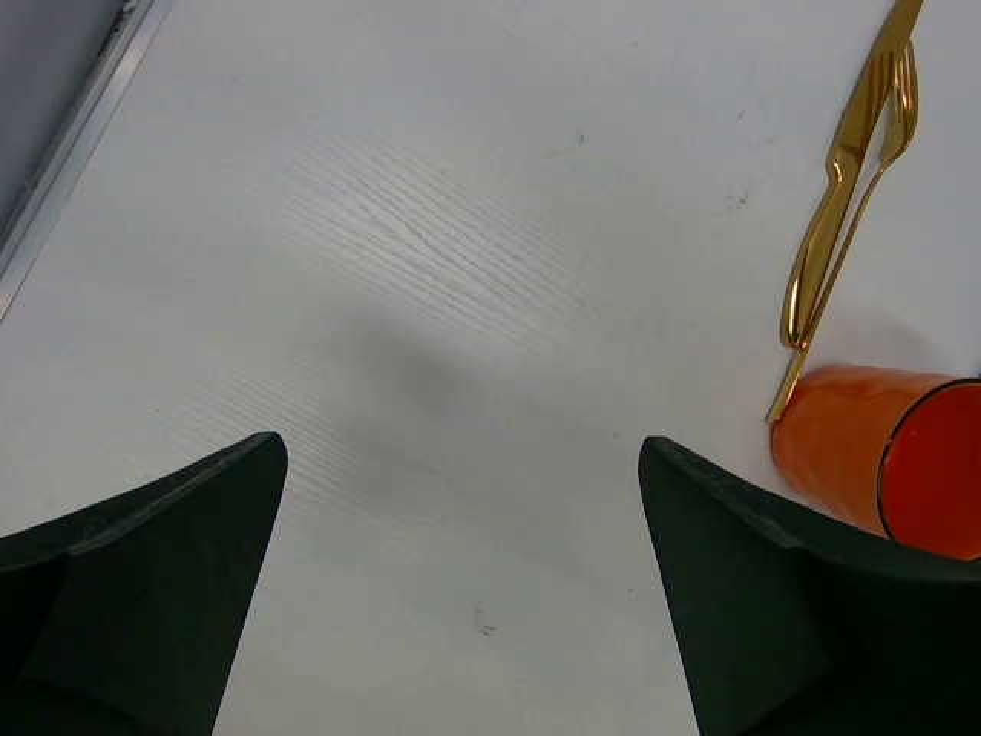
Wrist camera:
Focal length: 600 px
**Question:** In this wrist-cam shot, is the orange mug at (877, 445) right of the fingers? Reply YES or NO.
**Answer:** YES

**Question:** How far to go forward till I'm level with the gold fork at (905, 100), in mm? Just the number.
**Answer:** 243

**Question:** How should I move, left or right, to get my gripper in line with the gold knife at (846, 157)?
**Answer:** right

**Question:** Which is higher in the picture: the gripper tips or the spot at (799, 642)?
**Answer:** the gripper tips

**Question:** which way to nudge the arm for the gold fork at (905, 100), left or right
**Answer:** right

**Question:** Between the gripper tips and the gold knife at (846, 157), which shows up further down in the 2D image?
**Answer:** the gripper tips

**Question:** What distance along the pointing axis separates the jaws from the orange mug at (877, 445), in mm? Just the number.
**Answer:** 66

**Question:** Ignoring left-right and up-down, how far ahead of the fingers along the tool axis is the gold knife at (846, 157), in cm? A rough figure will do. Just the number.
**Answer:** 22

